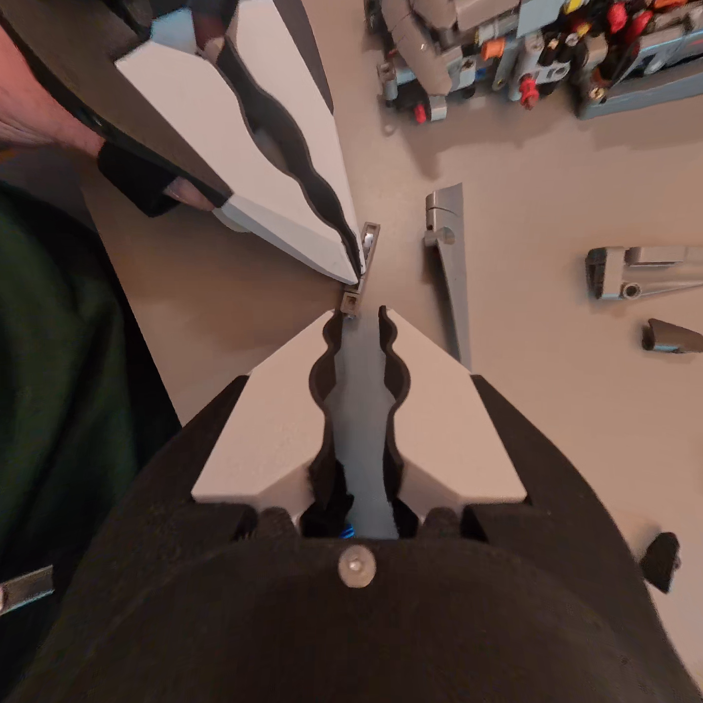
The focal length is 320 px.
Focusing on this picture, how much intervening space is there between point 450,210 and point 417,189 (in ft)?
0.107

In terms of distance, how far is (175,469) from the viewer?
0.228 feet

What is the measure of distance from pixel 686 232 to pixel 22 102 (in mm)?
271

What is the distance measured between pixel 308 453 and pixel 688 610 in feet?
0.591

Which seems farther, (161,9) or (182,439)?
(161,9)

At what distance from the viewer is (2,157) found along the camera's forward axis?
0.680 feet

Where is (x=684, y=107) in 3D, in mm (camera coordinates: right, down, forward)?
(168, -123, 154)

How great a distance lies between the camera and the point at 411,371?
96mm

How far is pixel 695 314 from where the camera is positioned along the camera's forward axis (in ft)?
0.471

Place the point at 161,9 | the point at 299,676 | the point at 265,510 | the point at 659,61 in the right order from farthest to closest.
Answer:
the point at 659,61, the point at 161,9, the point at 265,510, the point at 299,676

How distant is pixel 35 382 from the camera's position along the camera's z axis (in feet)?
0.436

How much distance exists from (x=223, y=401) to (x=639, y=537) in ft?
0.583

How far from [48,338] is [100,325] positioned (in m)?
0.023

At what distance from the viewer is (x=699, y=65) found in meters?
0.140

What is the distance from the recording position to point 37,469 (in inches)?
4.94

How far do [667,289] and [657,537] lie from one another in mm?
108

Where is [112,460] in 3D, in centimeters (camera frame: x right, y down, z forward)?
(-10.5, 4.7, 14.7)

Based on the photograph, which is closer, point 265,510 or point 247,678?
point 247,678

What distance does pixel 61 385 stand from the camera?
0.138 metres

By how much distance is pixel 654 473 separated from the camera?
0.456 feet

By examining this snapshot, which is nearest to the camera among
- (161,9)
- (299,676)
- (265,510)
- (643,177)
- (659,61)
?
(299,676)

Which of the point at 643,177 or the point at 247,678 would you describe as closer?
the point at 247,678

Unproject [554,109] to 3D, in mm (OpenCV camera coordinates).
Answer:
(106, -127, 162)
